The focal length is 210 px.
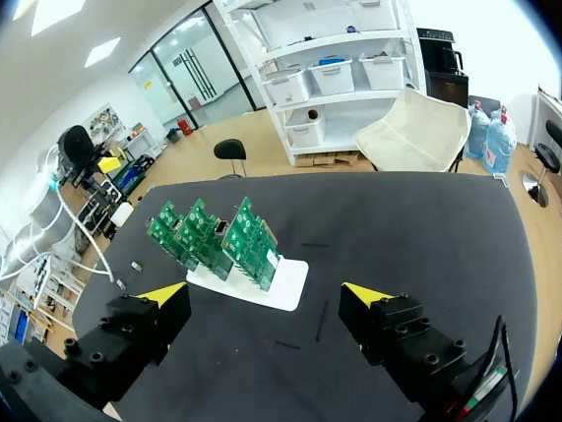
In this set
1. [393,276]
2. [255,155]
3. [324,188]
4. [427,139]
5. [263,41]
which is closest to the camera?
[393,276]

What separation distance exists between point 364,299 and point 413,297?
194 mm

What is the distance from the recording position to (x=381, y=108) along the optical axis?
1.52 meters

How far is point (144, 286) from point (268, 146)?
6.876ft

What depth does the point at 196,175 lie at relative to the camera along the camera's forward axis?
244.3 cm

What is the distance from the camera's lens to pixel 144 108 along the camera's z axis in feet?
11.96

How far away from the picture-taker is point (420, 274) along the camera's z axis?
0.23 m

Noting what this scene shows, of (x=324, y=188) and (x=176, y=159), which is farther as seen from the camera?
(x=176, y=159)

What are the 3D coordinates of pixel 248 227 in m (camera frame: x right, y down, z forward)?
(-0.035, 0.018, 0.224)

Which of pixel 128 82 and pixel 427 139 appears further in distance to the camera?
pixel 128 82

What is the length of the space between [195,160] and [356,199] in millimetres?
2913

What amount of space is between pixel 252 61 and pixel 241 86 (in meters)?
2.19

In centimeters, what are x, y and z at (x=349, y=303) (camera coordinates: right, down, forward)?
(3.6, 4.8, 9.6)

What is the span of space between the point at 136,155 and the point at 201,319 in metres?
4.72

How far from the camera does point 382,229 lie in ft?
0.97

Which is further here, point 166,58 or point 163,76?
point 163,76

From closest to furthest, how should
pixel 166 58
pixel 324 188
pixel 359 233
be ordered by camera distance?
pixel 359 233 < pixel 324 188 < pixel 166 58

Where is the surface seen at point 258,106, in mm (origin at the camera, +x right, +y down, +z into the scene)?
(-377, -1812, 3270)

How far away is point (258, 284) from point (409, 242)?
8.86 inches

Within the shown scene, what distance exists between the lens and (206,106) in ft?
11.61

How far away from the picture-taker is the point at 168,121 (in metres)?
4.06

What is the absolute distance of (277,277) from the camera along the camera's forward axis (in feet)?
0.99

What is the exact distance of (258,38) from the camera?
141.5cm
